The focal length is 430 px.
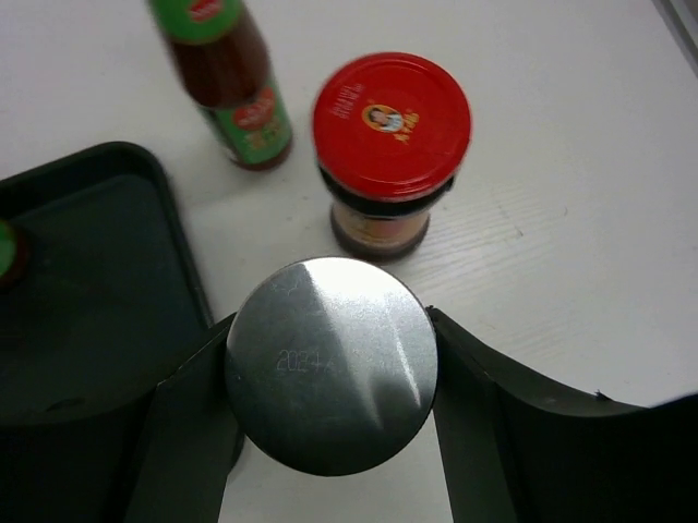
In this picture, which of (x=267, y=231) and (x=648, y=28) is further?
(x=648, y=28)

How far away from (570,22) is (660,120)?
0.346 ft

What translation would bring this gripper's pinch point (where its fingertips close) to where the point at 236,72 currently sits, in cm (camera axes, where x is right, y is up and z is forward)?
(-5.3, 11.7, 6.6)

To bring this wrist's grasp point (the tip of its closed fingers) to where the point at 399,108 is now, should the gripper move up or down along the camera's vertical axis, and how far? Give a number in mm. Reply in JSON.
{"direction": "up", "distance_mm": 84}

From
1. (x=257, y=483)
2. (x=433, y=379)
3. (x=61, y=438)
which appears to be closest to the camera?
(x=61, y=438)

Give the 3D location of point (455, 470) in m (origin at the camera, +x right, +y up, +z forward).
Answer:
(0.026, -0.051, 0.106)

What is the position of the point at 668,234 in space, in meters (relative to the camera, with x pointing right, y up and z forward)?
(0.224, 0.022, 0.300)

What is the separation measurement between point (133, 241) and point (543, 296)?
290 mm

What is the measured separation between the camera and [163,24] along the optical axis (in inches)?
7.34

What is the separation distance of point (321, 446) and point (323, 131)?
0.121m

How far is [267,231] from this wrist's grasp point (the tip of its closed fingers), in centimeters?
17.1

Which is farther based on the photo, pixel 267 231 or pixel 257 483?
pixel 267 231

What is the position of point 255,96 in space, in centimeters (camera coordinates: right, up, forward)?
(-5.3, 9.4, 23.7)

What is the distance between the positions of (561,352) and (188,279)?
0.255 m

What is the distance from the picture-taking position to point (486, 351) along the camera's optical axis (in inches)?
4.01

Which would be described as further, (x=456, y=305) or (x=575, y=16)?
(x=575, y=16)

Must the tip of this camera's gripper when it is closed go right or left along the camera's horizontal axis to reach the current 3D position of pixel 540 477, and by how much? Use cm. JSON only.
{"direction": "right", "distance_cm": 3.1}

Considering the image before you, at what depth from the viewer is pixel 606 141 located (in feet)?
1.040

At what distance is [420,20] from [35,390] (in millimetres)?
393

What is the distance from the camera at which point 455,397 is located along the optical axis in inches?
4.15

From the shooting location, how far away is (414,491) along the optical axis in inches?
10.44

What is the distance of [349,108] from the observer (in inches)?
6.91

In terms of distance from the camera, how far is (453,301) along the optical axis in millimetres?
291

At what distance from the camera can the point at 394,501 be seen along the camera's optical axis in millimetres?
264

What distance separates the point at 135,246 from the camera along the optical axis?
30.4 cm

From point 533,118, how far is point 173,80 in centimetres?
28.0

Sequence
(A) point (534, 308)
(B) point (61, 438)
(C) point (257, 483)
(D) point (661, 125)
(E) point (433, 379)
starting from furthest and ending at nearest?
(D) point (661, 125) > (A) point (534, 308) > (C) point (257, 483) > (E) point (433, 379) > (B) point (61, 438)
